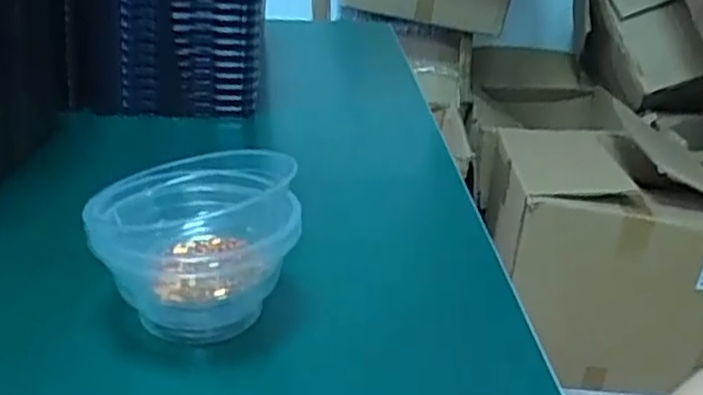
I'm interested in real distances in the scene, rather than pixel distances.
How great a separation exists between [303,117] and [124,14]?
0.29m

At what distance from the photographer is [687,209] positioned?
1584 millimetres

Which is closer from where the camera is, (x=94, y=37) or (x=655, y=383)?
(x=94, y=37)

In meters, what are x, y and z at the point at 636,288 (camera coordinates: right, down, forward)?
(0.596, 0.191, 1.558)

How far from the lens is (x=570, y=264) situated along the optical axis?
1.53 m

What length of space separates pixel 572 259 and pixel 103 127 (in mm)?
1090

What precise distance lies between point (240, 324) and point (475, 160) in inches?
52.73

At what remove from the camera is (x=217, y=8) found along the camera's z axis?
2.362 ft

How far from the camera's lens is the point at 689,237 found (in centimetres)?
153.5

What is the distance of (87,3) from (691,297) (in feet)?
4.46

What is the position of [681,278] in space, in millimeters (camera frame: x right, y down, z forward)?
(688, 168, 1552)

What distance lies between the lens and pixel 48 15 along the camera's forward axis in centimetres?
66.7

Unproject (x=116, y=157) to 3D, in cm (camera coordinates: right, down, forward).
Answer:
(-21.1, -3.6, 67.0)

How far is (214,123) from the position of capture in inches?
29.17

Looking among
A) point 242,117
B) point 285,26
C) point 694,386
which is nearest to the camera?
point 694,386

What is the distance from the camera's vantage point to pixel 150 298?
387mm

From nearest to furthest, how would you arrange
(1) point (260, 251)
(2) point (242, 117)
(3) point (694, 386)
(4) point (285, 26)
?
(3) point (694, 386) → (1) point (260, 251) → (2) point (242, 117) → (4) point (285, 26)

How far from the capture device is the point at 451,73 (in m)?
2.14

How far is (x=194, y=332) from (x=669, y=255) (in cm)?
136.0

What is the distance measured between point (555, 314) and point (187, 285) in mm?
1302

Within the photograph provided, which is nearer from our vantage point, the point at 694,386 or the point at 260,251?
the point at 694,386

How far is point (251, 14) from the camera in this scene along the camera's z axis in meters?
0.72

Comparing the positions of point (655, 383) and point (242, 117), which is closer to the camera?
point (242, 117)
